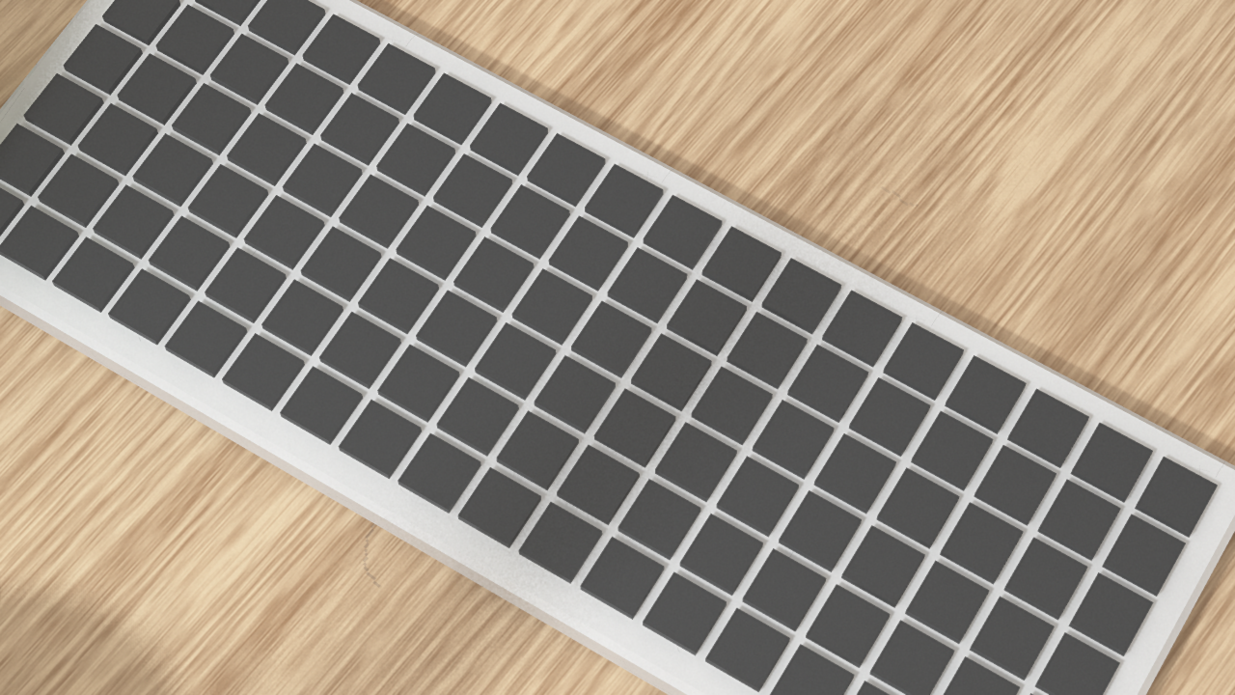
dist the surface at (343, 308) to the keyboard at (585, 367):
69 mm
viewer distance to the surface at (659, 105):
753 mm
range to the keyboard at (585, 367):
701 mm
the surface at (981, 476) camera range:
690 mm
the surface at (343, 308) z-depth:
712 mm
